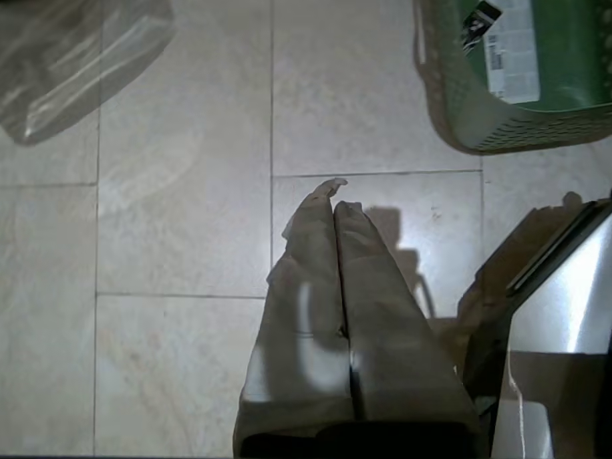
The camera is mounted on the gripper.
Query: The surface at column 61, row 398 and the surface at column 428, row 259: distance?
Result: 70.2 cm
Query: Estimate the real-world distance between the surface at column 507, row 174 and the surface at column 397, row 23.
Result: 29.9 cm
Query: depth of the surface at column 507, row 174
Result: 66.9 cm
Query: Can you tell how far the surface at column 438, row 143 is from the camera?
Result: 68.7 cm
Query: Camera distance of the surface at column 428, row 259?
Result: 68.1 cm
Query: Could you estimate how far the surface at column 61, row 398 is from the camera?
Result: 77.9 cm
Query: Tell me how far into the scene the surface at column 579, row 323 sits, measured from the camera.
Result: 41.9 cm
